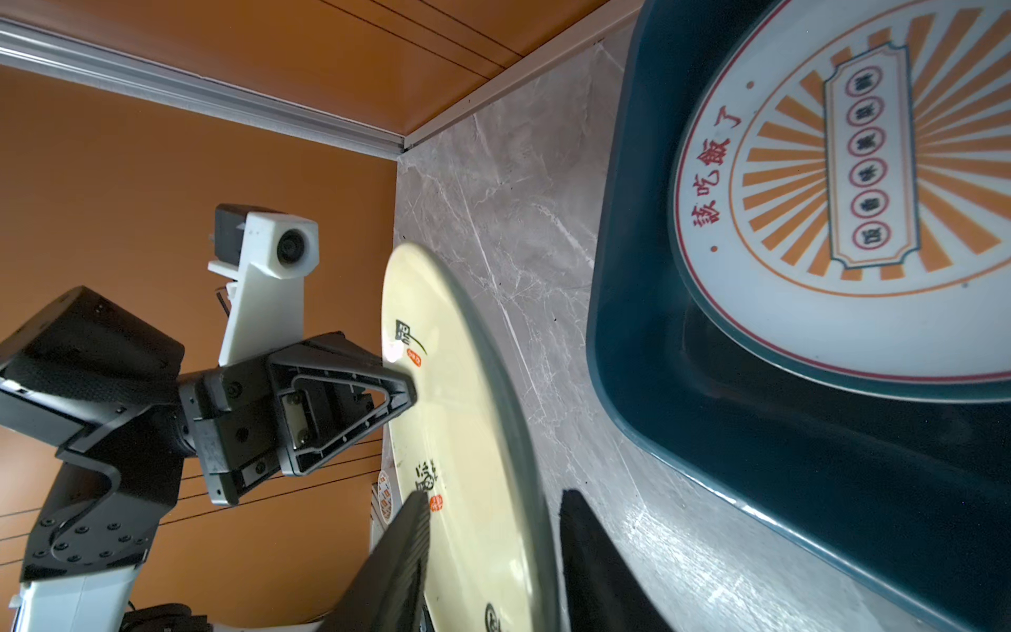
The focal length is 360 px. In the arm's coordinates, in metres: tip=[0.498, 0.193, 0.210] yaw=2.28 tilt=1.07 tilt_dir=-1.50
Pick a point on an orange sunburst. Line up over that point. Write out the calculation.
Orange sunburst: at (782, 176)
Going straight down, the gripper lands at: (759, 418)
Gap right in the image ≈ 0.022 m
Gap up in the image ≈ 0.118 m
Image right, in the arm's axes = (cos(yaw), sin(yaw)) = (cos(2.28), sin(2.28)) = (-0.651, 0.759)
Image up, in the arm's axes = (-sin(yaw), cos(yaw)) = (-0.759, -0.651)
Move = gap right · image right + gap up · image up = 0.022 · (-0.651, 0.759) + 0.118 · (-0.759, -0.651) = (-0.104, -0.060) m
Target = tip + move = (0.498, 0.193) + (-0.104, -0.060) = (0.394, 0.133) m
Distance to move = √((-0.104)² + (-0.060)²) = 0.120 m
Already lined up (within 0.02 m)? 0.120 ≥ 0.02, so no
